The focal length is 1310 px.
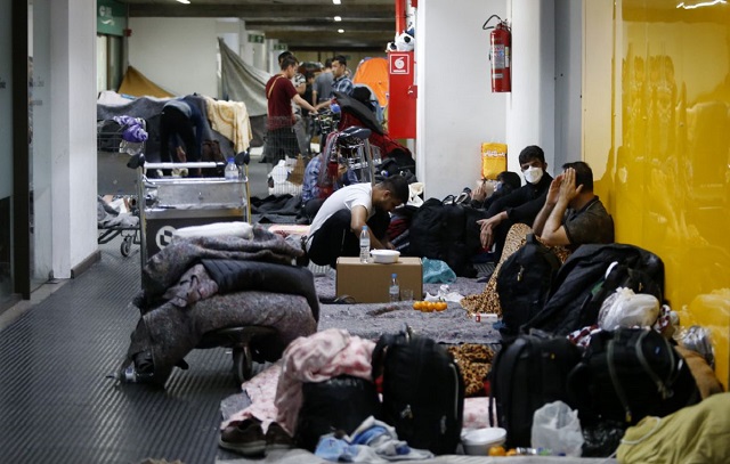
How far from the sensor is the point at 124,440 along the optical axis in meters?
5.71

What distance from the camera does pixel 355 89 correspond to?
53.3 feet

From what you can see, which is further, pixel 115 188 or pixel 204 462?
pixel 115 188

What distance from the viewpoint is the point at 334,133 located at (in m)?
13.6

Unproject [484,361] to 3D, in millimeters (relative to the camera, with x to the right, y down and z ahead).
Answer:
(617, 673, 6805)

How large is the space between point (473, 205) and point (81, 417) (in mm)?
6144

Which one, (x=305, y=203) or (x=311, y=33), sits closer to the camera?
(x=305, y=203)

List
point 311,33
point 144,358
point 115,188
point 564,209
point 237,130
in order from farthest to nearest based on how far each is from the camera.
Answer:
1. point 311,33
2. point 237,130
3. point 115,188
4. point 564,209
5. point 144,358

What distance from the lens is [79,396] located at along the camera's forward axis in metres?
6.51

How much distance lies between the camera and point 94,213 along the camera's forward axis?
36.2ft

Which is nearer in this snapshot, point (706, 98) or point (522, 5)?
point (706, 98)

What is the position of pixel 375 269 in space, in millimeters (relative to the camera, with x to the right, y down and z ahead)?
(73, 255, 8891)

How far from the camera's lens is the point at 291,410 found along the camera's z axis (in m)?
5.61

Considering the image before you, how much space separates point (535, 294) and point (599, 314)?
994 millimetres

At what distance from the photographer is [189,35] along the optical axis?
2792cm

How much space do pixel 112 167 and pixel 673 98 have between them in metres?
6.41

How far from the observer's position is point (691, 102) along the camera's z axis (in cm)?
621

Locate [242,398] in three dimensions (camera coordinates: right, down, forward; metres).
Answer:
(-0.60, 0.81, 6.38)

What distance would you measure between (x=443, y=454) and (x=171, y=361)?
181 cm

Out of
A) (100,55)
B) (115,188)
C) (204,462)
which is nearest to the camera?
(204,462)

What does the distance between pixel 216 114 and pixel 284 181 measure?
1.29 metres

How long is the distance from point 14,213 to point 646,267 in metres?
4.62

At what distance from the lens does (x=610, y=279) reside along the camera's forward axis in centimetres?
672
